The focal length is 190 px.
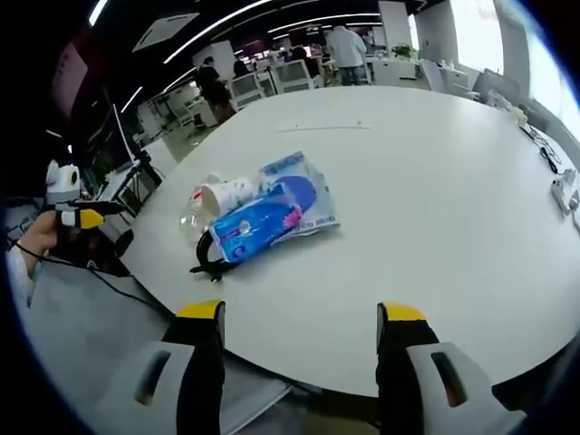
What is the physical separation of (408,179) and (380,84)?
9.359 ft

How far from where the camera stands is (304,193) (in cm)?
33.3

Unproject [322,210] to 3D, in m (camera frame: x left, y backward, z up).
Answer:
(-0.039, -0.300, 0.018)

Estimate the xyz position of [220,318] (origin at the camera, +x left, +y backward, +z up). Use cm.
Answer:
(4.1, -8.8, -5.2)

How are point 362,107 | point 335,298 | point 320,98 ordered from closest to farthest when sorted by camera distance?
point 335,298 < point 362,107 < point 320,98

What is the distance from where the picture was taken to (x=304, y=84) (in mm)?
2037

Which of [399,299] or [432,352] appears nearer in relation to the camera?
[432,352]

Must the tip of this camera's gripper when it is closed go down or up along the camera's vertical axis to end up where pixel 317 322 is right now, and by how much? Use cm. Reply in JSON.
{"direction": "down", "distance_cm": 6.2}

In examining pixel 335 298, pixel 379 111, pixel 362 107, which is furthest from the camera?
pixel 362 107

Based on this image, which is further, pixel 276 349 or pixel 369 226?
pixel 369 226

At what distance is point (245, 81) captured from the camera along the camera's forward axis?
84.75 inches

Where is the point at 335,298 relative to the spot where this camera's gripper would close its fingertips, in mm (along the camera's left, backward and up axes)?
(-35, -90, -37)

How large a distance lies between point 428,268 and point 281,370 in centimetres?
22.1

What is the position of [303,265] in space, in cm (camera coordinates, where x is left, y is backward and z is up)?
(-0.8, -25.8, -5.9)

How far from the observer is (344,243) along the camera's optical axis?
263 millimetres

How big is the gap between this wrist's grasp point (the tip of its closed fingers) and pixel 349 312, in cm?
10.2

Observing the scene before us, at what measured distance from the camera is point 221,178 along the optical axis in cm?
47.3

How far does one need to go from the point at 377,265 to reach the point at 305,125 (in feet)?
1.618

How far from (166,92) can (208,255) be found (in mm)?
5920

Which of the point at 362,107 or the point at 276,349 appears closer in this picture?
the point at 276,349

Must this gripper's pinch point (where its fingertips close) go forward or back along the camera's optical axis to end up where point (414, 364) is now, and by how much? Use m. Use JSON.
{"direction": "back", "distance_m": 0.084}

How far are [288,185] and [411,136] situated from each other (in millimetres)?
348

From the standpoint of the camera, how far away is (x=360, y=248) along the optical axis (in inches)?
9.89

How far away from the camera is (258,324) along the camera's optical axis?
218 mm

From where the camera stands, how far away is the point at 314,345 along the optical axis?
0.187 meters

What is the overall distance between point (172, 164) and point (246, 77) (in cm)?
160.8

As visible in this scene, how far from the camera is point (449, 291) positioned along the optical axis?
174 mm
